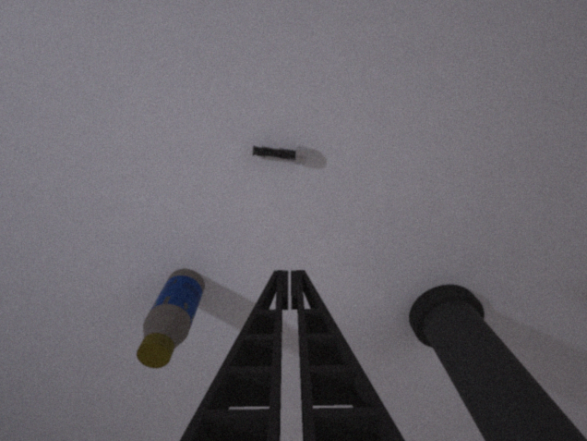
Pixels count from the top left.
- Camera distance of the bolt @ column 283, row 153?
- 32.6 centimeters
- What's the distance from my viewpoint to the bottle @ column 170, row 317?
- 31.2 centimeters
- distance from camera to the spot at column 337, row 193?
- 35.9 centimeters
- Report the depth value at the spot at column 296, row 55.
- 30.5 centimeters
